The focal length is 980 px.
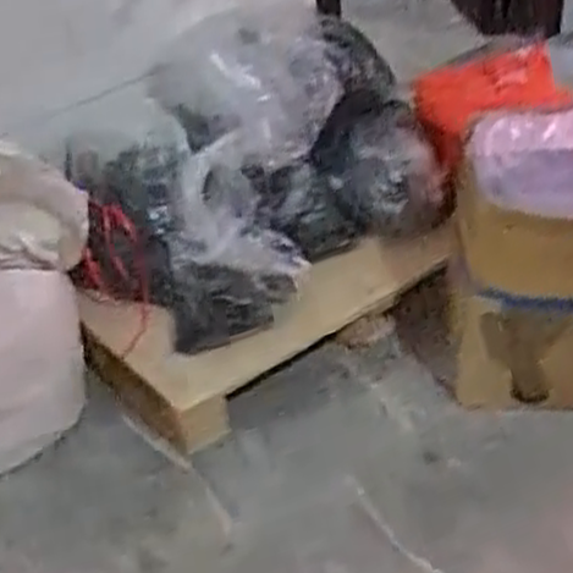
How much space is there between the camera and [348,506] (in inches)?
62.55

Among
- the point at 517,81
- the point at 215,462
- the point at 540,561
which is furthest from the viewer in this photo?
the point at 517,81

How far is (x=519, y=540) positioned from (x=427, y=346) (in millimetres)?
414

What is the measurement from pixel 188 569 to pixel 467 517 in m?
0.449

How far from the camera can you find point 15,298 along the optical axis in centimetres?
158.1

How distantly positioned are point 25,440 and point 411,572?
0.669 meters

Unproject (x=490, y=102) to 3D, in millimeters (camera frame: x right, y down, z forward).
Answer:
(368, -334, 1820)

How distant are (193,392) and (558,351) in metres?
0.612

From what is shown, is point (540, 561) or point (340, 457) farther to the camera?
point (340, 457)

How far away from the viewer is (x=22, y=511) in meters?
1.548

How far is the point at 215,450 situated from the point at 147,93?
680 millimetres

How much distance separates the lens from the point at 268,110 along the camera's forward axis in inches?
69.74

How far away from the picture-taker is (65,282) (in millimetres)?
1712

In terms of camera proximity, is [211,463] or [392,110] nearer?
[211,463]

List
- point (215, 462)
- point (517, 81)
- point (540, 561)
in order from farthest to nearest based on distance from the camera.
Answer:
point (517, 81) > point (215, 462) > point (540, 561)

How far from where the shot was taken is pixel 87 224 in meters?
1.682

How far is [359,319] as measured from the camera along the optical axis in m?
1.826

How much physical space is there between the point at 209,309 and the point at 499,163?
21.22 inches

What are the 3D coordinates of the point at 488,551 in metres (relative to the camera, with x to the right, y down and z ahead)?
(0.308, 0.406, 1.512)

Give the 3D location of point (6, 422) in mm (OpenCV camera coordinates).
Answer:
(-469, 227, 1604)

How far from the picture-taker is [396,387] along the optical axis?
1.770 meters

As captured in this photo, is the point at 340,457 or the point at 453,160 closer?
the point at 340,457

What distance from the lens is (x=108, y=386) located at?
1714 millimetres
